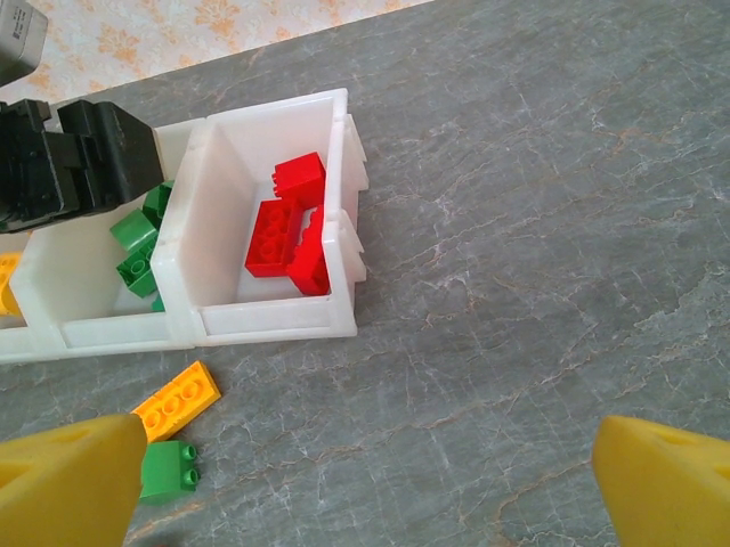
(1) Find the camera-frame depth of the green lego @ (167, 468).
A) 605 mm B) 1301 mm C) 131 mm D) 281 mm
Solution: D
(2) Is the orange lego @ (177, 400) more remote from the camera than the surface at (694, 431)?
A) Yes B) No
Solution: A
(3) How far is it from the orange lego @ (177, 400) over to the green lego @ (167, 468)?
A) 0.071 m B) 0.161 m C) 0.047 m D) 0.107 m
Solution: C
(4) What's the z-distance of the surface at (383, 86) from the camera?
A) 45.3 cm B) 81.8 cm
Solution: A
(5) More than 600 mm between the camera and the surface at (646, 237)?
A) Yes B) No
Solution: B
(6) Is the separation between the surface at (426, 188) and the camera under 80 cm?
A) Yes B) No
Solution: A
